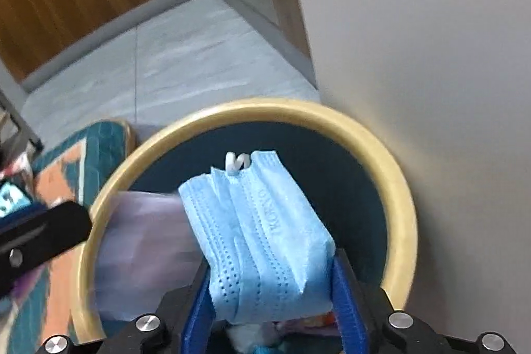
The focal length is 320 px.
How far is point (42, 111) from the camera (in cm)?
112.4
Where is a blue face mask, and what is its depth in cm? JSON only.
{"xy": [268, 250], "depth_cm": 10.9}
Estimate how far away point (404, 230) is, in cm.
16.7
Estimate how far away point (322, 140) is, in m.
0.246
